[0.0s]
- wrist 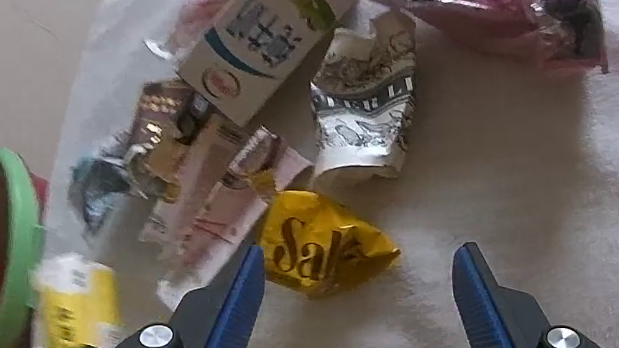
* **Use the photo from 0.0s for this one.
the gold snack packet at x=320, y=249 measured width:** 41 millimetres
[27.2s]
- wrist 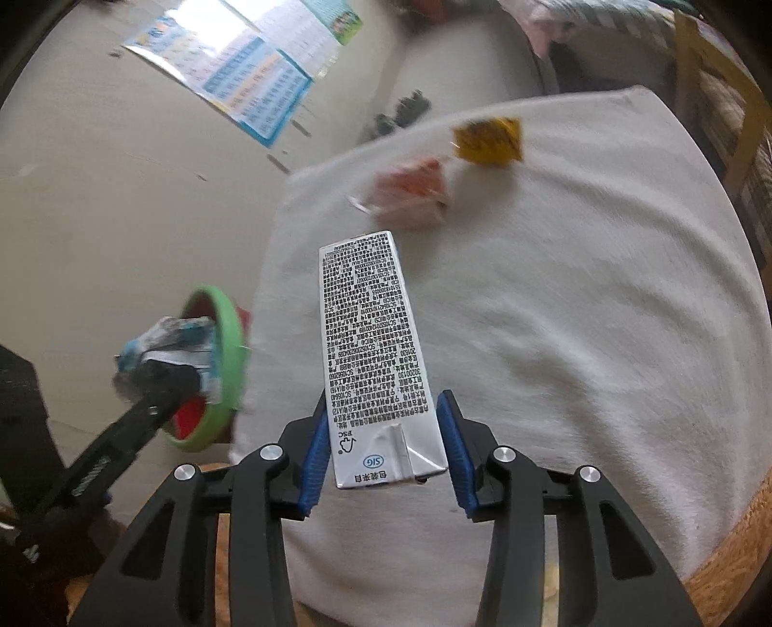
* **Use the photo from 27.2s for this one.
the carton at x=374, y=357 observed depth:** 106 millimetres
